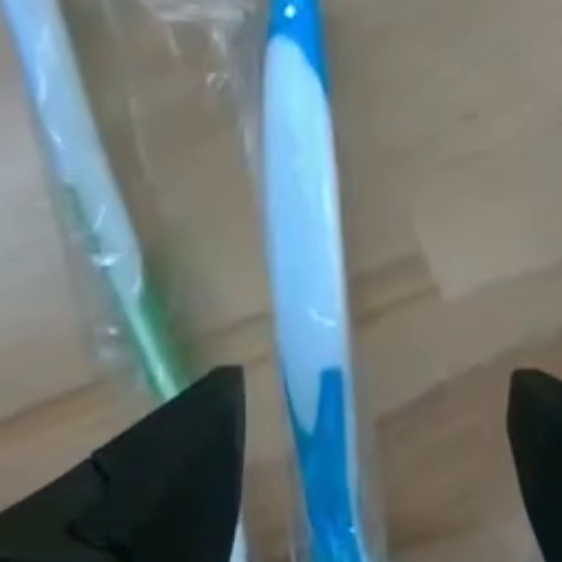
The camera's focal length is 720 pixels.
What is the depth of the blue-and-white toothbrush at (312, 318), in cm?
10.8
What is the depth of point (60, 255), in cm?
12.8
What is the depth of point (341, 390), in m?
0.110
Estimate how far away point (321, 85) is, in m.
0.100
